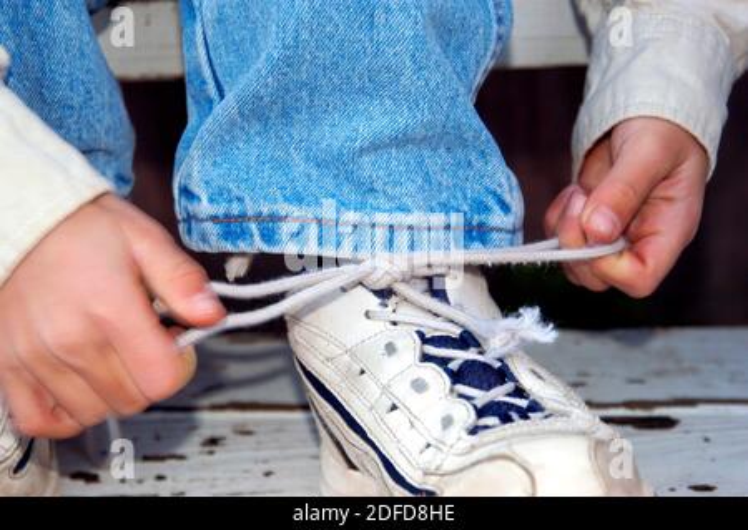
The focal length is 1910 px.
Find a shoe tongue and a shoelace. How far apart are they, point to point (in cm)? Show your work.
Shoe tongue: pixel (471, 371), depth ≈ 87.8 cm
Shoelace: pixel (401, 288), depth ≈ 89.1 cm
Offset across the image ≈ 5.0 cm
Depth offset = 89.1 − 87.8 = 1.3 cm
Distance = √(offset across the image² + depth offset²) = √(5.0² + 1.3²) = 5.2 cm
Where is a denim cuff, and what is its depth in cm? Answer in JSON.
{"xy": [343, 235], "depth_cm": 87.2}
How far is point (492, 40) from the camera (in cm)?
94.8
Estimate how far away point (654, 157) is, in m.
0.95
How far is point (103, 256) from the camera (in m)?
0.80
